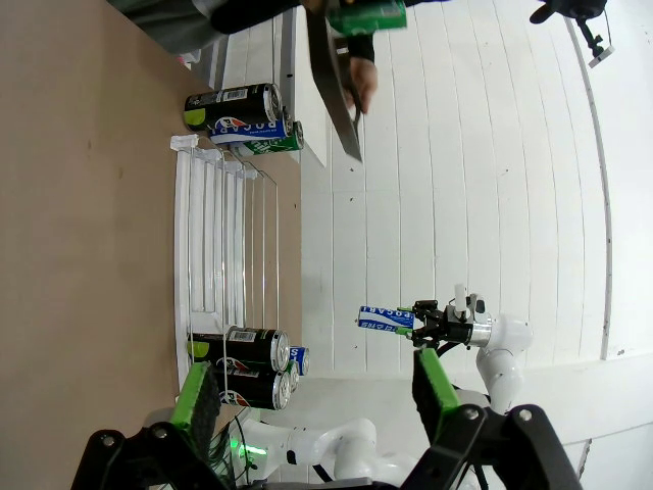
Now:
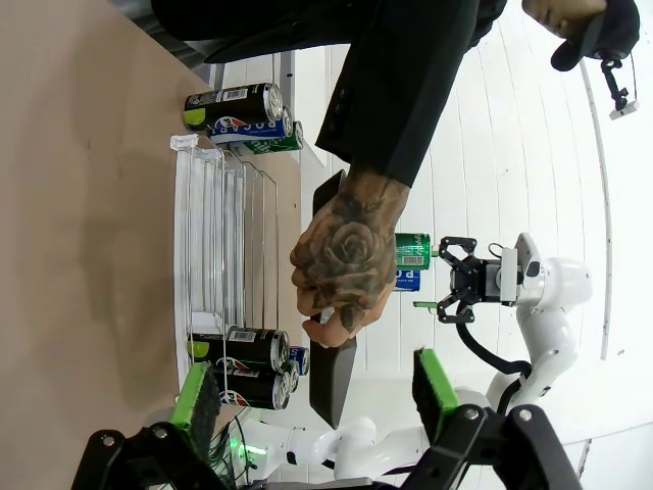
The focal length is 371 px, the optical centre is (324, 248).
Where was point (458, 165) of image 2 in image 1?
[458, 166]
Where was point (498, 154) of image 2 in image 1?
[498, 155]
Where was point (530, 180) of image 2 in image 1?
[530, 180]
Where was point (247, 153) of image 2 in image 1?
[247, 153]
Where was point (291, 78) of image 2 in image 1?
[291, 78]
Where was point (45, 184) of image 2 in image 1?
[46, 184]
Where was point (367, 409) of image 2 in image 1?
[367, 410]
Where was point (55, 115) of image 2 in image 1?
[56, 116]
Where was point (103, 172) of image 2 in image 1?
[104, 172]
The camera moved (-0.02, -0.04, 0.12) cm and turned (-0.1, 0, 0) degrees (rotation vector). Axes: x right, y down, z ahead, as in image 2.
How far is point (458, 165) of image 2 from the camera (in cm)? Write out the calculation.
Same point in image 1: (458, 166)
Lens distortion: too large to triangulate
Depth ≈ 206.8 cm
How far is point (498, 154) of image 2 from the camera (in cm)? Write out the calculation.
Same point in image 1: (498, 155)
Lens distortion: too large to triangulate
Depth ≈ 202.3 cm
